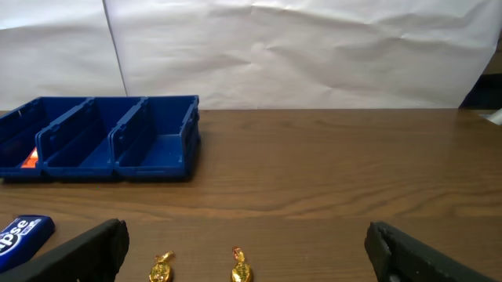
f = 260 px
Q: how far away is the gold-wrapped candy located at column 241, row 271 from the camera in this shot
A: Around 247 mm
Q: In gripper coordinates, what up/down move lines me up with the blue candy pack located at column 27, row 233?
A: Down: 141 mm
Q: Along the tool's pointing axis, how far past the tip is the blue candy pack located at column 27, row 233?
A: Around 116 mm
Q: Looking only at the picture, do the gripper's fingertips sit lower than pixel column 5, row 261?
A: No
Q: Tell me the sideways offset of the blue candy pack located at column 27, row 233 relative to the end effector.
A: Left: 240 mm
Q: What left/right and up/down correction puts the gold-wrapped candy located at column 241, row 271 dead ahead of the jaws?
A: Left: 10 mm, down: 152 mm
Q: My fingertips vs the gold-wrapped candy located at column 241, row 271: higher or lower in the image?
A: Higher
